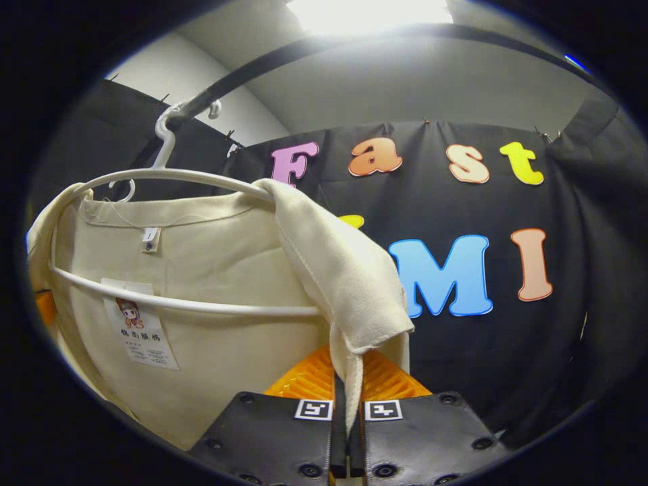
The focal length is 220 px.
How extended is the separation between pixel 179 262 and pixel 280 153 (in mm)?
1072

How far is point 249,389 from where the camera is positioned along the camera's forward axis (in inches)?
4.53

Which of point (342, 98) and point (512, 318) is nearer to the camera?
point (512, 318)

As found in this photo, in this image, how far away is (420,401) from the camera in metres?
0.058

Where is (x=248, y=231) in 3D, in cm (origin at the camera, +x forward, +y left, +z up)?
(16.3, 6.0, 1.1)

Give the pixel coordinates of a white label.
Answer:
(140, 330)

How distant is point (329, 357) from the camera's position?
4.41 inches

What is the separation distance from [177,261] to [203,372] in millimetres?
100

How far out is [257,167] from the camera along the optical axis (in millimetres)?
1071

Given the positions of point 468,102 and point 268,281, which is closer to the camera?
point 268,281

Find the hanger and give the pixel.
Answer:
(171,173)

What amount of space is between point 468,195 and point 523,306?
1.608 ft

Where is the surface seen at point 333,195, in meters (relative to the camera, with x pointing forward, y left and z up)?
(0.836, -0.036, 0.214)

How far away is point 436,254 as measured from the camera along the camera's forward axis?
0.618 m

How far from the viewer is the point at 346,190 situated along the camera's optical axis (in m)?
0.823

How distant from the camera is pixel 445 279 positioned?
0.580 meters

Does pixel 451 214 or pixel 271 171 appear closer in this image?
pixel 451 214

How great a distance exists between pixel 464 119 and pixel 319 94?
1.615 metres

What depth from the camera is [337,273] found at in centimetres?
11.6
